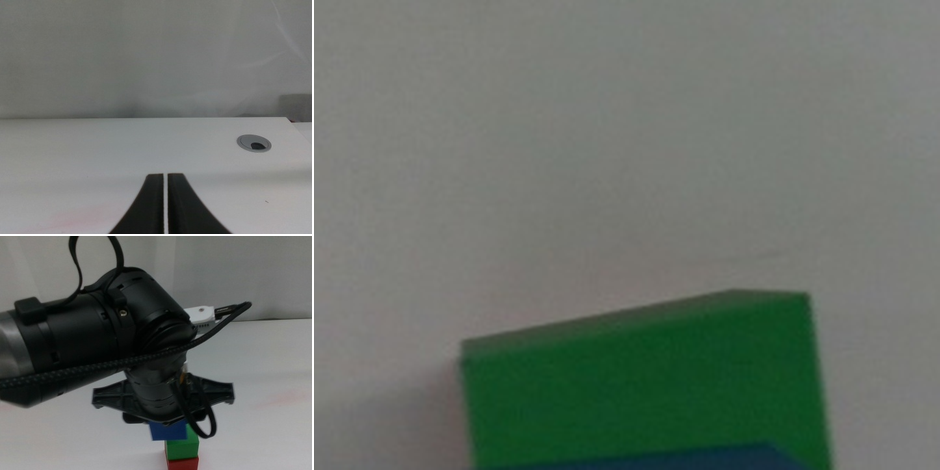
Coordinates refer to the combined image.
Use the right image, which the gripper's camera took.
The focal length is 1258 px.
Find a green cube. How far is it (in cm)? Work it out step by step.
Location: (643, 384)
Opposite edges: (463, 384), (821, 384)
Span in the image = 821 − 463 = 358 px
Real span ≈ 6.4 cm
Distance from the camera = focal length × real span / span in the image = 1258 × 6.4 / 358 = 22.5 cm
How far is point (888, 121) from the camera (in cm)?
26.6
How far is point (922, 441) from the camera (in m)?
0.270
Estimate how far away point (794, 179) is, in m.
0.266
